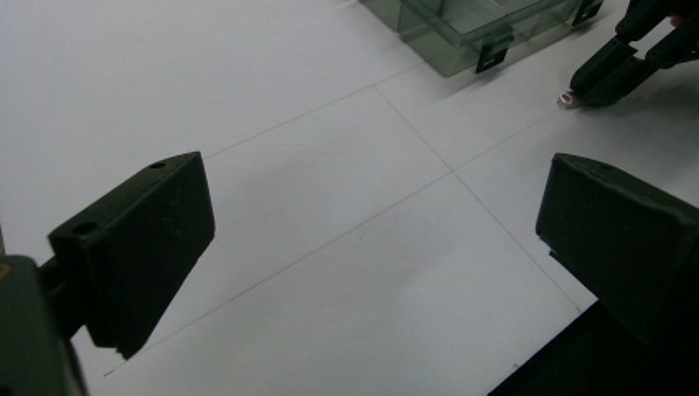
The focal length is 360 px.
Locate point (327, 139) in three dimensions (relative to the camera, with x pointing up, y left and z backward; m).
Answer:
(0.040, 0.015, -0.242)

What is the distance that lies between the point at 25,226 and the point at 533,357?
11.11 inches

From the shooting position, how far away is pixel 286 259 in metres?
0.198

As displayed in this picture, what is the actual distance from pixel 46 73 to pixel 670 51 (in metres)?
0.423

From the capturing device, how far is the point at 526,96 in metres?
0.272

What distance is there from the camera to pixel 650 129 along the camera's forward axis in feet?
0.854

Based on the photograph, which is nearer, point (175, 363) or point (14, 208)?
point (175, 363)

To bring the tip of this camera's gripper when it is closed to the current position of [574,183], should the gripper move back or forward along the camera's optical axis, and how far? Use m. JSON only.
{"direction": "back", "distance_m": 0.025}

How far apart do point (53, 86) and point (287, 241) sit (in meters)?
0.210

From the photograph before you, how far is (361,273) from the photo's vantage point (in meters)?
0.197

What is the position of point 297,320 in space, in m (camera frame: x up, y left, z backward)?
(-0.062, 0.027, -0.182)

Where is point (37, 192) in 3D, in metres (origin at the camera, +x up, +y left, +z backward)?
(0.004, 0.185, -0.210)

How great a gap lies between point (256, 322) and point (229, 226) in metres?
0.057

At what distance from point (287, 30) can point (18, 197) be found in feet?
0.717

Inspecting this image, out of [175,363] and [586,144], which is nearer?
[175,363]

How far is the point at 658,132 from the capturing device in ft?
0.850

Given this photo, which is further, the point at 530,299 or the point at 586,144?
the point at 586,144

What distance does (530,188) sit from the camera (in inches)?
9.04

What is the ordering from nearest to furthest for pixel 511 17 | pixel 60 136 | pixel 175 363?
pixel 175 363 < pixel 60 136 < pixel 511 17

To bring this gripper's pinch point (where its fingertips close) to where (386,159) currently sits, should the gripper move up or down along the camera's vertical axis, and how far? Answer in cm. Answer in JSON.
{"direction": "up", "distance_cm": 2.1}

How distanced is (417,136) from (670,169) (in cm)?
17.4

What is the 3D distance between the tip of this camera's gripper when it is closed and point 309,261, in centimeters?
10.3

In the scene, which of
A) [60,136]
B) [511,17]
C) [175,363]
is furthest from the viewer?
[511,17]

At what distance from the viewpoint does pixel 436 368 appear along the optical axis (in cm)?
17.4

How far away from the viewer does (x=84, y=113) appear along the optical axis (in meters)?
0.242

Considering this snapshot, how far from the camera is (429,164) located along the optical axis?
236mm

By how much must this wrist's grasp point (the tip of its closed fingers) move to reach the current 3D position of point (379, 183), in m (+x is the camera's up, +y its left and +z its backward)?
(0.004, -0.014, -0.119)
